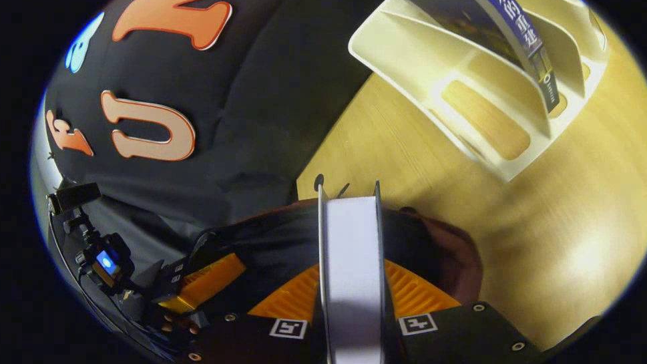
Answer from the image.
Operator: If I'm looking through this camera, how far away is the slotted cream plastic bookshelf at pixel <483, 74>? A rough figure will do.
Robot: The slotted cream plastic bookshelf at pixel <483, 74> sits 22 cm from the camera.
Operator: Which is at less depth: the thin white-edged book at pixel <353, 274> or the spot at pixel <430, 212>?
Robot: Looking at the thin white-edged book at pixel <353, 274> and the spot at pixel <430, 212>, what sits nearer the lens is the thin white-edged book at pixel <353, 274>.
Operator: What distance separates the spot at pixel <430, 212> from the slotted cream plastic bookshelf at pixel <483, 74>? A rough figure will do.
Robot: As the crow flies, the spot at pixel <430, 212> to the slotted cream plastic bookshelf at pixel <483, 74> is 26 cm.
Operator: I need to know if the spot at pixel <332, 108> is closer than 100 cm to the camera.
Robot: Yes.
